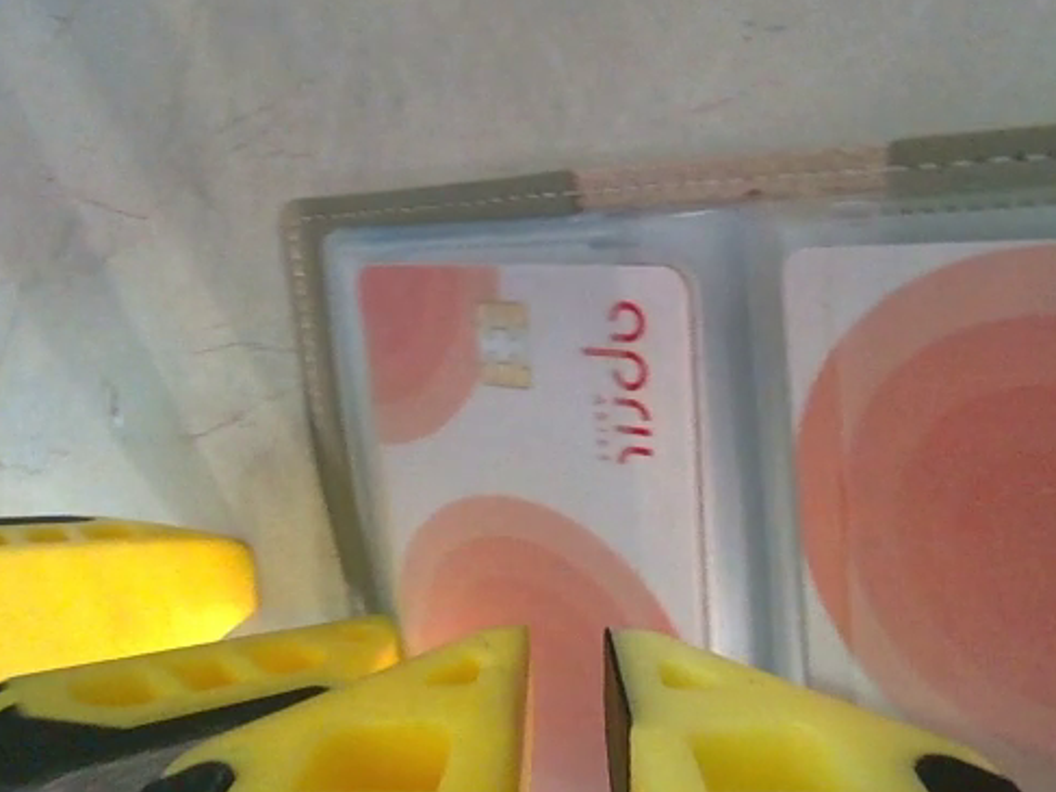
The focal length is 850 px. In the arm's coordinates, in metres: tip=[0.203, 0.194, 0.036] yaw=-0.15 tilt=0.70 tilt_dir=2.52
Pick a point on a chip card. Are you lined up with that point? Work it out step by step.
Chip card: pixel (523, 456)
Going straight down, the gripper lands at: (653, 611)
Gap right in the image ~ -0.019 m
Gap up in the image ~ 0.017 m
Image right, in the arm's axes = (cos(yaw), sin(yaw)) = (cos(-0.15), sin(-0.15)) = (0.989, -0.149)
Image up, in the arm's axes = (-sin(yaw), cos(yaw)) = (0.149, 0.989)
Move = gap right * image right + gap up * image up = -0.019 * (0.989, -0.149) + 0.017 * (0.149, 0.989) = (-0.016, 0.020) m
Goal = tip + move = (0.203, 0.194) + (-0.016, 0.020) = (0.187, 0.214) m
Length of the move = sqrt((-0.016)**2 + 0.020**2) = 0.026 m
Lined up (within 0.02 m)? 0.026 >= 0.02, so no
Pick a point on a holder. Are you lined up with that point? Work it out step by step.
Holder: pixel (436, 198)
Going straight down, the gripper lands at: (653, 611)
Gap right in the image ~ -0.044 m
Gap up in the image ~ 0.052 m
Image right, in the arm's axes = (cos(yaw), sin(yaw)) = (cos(-0.15), sin(-0.15)) = (0.989, -0.149)
Image up, in the arm's axes = (-sin(yaw), cos(yaw)) = (0.149, 0.989)
Move = gap right * image right + gap up * image up = -0.044 * (0.989, -0.149) + 0.052 * (0.149, 0.989) = (-0.036, 0.058) m
Goal = tip + move = (0.203, 0.194) + (-0.036, 0.058) = (0.167, 0.252) m
Length of the move = sqrt((-0.036)**2 + 0.058**2) = 0.068 m
Lined up (within 0.02 m)? 0.068 >= 0.02, so no
